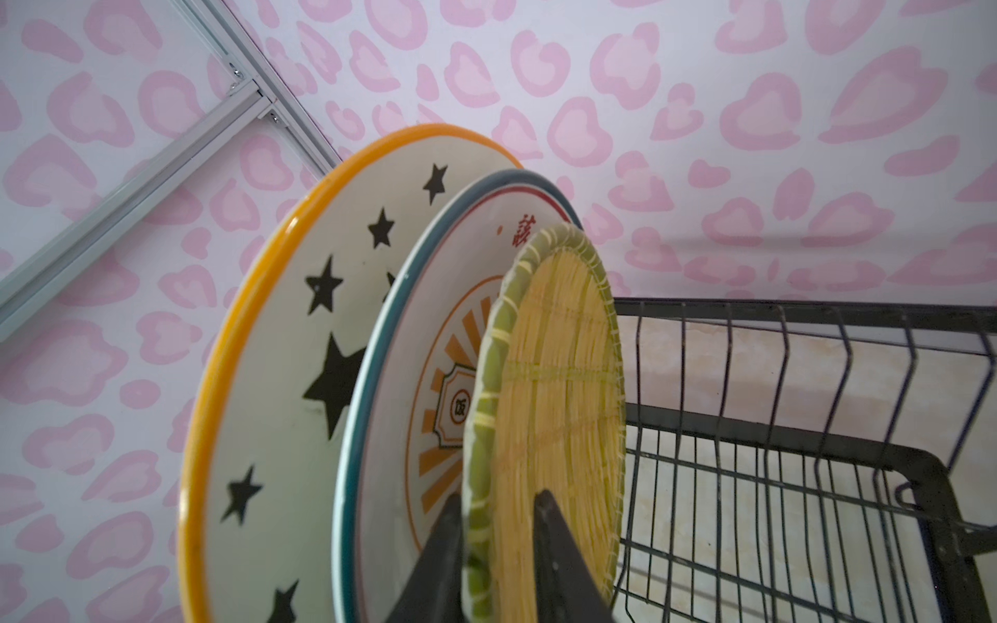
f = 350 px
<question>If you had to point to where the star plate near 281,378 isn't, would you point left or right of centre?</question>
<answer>right</answer>
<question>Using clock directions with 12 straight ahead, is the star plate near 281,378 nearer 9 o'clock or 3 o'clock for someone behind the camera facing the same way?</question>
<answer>9 o'clock</answer>
